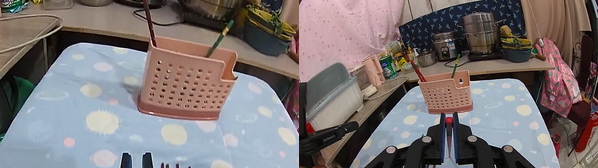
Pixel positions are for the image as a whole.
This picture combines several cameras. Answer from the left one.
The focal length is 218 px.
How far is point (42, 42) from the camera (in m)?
0.68
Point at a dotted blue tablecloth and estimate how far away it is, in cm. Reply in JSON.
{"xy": [72, 156], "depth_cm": 33.5}
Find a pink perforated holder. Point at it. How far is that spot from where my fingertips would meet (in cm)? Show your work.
Where the fingertips would meet: at (136, 158), depth ≈ 13.1 cm
Pink perforated holder: at (186, 89), depth ≈ 40.4 cm
Forward = object depth − fingertip depth = 40.4 − 13.1 = 27.3 cm
Right of the fingertips ≈ 9.3 cm
Down from the fingertips ≈ -5.9 cm
Straight-line distance = √(forward² + right² + down²) = √(27.3² + 9.3² + (-5.9)²) = 29.4 cm
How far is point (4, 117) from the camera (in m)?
0.61
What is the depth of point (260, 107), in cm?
53.2
